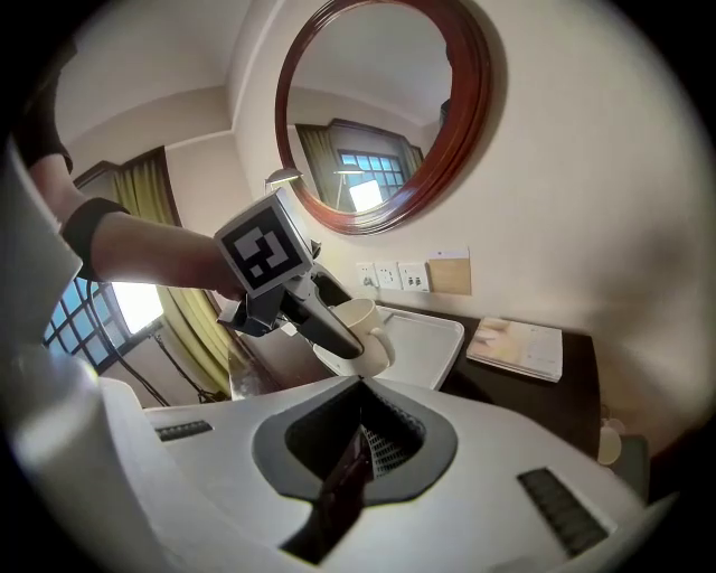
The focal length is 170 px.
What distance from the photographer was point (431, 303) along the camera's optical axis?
458 millimetres

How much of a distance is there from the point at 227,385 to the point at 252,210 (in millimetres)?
1776

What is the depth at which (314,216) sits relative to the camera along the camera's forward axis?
62.6 cm

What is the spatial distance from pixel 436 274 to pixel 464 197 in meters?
0.19

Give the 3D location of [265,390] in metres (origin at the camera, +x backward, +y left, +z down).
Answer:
(-0.365, 0.244, 0.260)

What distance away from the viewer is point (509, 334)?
0.860 ft

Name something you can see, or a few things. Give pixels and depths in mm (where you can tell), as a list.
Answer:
- round mirror (387,106)
- tray (425,337): 355 mm
- cup (355,326): 189 mm

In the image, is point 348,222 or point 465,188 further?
point 348,222

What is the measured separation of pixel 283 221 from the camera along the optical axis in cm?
11.5

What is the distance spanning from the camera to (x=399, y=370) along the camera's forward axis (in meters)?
0.30

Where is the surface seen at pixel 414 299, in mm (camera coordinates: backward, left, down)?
(-497, -166, 29)

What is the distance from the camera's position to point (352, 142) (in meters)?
0.37

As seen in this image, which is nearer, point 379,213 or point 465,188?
point 465,188

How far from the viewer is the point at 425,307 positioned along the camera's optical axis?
47.8 centimetres

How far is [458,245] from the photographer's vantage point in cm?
33.4

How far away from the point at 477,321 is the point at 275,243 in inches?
16.99

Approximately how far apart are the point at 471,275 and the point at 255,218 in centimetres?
40.5

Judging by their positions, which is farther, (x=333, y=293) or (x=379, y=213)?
(x=379, y=213)
